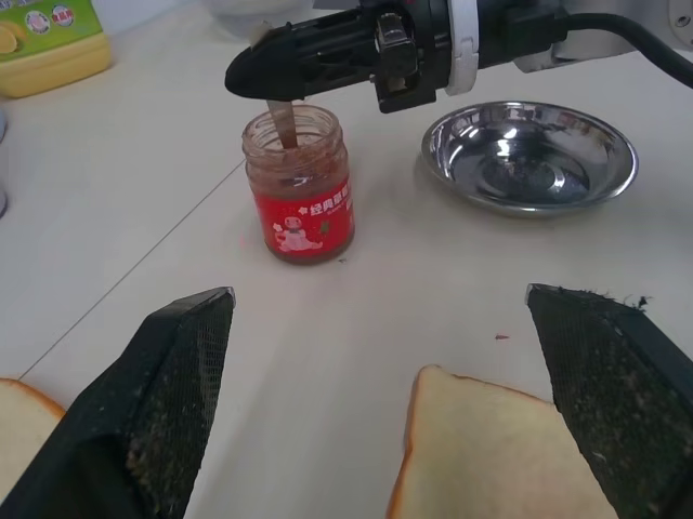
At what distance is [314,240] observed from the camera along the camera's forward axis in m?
0.250

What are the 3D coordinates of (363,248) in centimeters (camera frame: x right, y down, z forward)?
(1.1, -0.9, 27.4)

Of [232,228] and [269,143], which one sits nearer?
[269,143]

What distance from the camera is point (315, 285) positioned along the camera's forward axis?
0.256 metres

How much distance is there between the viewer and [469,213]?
0.289 metres

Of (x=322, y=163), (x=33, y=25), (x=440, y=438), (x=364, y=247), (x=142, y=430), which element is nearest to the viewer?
(x=142, y=430)

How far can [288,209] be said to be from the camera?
0.765 feet

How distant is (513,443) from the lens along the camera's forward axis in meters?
0.177

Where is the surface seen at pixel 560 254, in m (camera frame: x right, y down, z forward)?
(0.129, -0.005, 0.255)

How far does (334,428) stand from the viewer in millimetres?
193

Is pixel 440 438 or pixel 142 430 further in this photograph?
pixel 440 438

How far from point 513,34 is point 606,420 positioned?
17.9 cm

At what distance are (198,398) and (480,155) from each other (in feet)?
0.982

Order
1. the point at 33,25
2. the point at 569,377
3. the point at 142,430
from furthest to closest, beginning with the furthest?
1. the point at 33,25
2. the point at 569,377
3. the point at 142,430

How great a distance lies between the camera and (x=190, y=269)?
27.4 centimetres

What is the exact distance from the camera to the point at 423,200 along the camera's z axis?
11.90 inches

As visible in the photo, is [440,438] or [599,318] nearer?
[599,318]

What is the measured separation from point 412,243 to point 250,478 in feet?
0.530

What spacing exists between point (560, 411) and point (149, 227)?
292 mm

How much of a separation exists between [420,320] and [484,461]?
7.8 centimetres

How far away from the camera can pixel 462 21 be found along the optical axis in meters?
0.185

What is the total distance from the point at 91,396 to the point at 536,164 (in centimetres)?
32.1

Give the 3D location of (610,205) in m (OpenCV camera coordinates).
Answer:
(0.177, -0.038, 0.282)
